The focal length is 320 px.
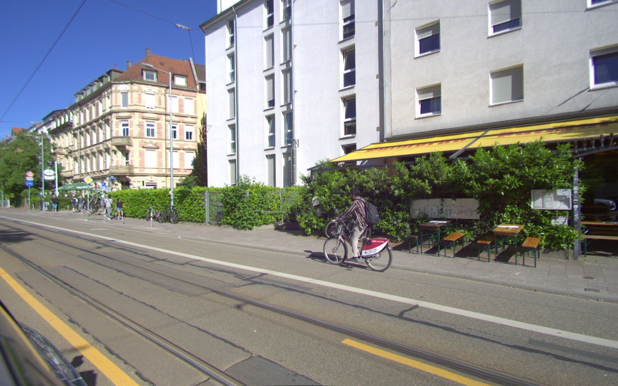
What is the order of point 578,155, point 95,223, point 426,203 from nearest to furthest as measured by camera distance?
point 578,155
point 426,203
point 95,223

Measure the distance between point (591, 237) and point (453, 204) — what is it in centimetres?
298

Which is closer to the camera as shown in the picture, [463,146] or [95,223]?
[463,146]

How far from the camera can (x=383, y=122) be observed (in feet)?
53.5

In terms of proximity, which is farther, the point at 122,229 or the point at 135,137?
the point at 135,137

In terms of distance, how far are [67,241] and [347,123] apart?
46.2 ft

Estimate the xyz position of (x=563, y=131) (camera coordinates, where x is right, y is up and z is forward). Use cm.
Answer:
(744, 168, 921)

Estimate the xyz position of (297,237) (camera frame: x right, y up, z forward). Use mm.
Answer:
(-219, -1583, 11335)

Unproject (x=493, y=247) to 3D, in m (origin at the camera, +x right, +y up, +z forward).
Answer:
(4.93, -1.40, 8.34)

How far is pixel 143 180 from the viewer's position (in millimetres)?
39736

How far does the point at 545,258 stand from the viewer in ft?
23.5

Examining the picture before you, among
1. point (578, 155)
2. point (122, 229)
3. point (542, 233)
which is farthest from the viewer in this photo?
point (122, 229)

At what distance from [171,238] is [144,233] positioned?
2.48m

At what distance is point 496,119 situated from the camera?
12.7 m

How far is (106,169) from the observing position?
41.3 metres

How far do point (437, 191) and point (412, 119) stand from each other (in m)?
6.98

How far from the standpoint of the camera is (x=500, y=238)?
8062 mm

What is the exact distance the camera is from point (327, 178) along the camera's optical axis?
1267 centimetres

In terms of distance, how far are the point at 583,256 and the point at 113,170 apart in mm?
43411

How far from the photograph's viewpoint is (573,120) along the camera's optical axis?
10.8 metres

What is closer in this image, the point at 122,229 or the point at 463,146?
the point at 463,146

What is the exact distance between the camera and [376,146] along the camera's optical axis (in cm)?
1385

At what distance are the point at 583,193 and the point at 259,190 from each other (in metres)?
11.7
